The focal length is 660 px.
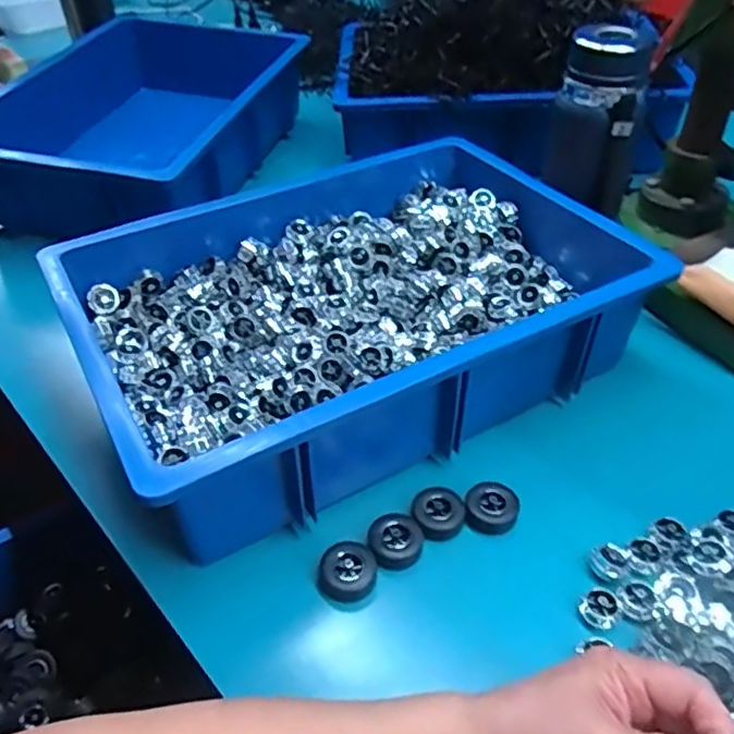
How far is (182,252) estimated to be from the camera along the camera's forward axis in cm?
64.2

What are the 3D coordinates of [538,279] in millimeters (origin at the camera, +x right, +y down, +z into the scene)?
(167, -85, 641)

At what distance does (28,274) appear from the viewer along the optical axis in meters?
0.863

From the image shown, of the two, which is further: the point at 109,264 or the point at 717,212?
the point at 717,212

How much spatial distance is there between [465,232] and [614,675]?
0.457 metres

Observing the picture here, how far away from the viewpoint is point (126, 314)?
610mm

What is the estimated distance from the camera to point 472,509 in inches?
18.82

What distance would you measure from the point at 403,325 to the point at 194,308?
197mm

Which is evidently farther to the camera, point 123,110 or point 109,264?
point 123,110

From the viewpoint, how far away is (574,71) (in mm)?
614

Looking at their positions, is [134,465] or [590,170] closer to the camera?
[134,465]

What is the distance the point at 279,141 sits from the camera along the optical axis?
1.015 metres

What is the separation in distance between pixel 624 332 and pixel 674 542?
0.203 m

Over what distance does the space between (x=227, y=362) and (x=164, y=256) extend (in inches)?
5.51

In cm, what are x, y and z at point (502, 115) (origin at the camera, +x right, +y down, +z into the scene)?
(17.4, -32.2, 84.6)

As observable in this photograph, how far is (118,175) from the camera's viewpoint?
739 mm

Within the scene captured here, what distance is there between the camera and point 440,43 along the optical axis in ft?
2.749

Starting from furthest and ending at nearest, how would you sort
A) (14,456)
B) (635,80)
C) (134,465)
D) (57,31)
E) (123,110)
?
(57,31), (14,456), (123,110), (635,80), (134,465)

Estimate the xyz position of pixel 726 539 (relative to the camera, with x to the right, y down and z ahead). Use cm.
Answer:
(24.6, 11.8, 45.1)

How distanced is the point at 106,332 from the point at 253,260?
156 mm

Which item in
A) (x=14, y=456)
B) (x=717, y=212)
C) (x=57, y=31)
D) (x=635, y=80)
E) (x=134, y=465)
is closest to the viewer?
(x=134, y=465)

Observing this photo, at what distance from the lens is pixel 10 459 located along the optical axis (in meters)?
1.260

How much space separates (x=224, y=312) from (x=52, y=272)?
150 millimetres
